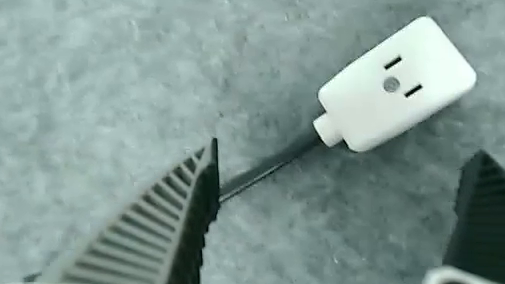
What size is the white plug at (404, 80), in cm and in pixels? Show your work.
Physical span ≈ 5.8 cm
Opposite edges: (320, 137), (454, 47)
Span in the image = sqrt((454 - 320)^2 + (137 - 47)^2) = 161 px
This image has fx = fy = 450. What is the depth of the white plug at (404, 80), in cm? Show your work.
Distance from the camera = focal length * physical span / span in the image = 450 * 5.8 / 161 = 16.2 cm
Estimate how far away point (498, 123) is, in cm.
17.2
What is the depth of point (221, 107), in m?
0.195
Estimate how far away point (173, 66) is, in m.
0.204
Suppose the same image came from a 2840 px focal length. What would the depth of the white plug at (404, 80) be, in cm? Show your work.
Distance from the camera = focal length * physical span / span in the image = 2840 * 5.8 / 161 = 102.3 cm
